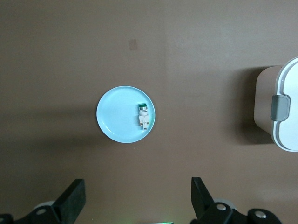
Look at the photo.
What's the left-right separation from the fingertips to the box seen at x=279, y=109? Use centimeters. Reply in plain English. The horizontal offset in the image from the tool tip to the box seen at x=279, y=109 is 32.4 centimeters right.
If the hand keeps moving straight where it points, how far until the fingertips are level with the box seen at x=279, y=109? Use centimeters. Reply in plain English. Ignoring sideways offset, the box seen at x=279, y=109 is ahead of the fingertips along the approach axis by 27.7 centimeters.
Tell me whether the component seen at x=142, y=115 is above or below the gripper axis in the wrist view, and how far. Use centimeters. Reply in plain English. On the wrist cam picture, the component seen at x=142, y=115 is away from where the fingers aim, vertically, by 2.3 centimeters up.
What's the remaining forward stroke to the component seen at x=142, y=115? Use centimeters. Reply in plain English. For the fingertips to be even with the component seen at x=142, y=115, the arm must advance 39.4 centimeters.
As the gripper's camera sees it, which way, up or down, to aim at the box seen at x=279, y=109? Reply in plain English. In my own camera frame, to point at the box seen at x=279, y=109 I have to go up.
